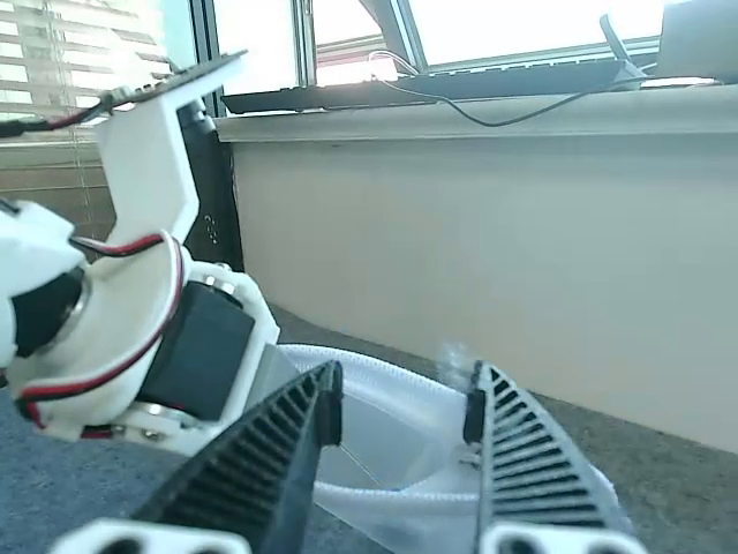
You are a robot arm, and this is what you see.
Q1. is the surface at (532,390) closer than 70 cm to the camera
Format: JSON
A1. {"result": true}

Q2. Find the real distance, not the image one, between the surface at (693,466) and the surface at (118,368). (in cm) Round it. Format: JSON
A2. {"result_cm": 43}

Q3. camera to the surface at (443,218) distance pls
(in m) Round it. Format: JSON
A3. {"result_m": 0.52}

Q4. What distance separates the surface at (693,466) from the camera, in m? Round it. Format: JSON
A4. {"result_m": 0.40}

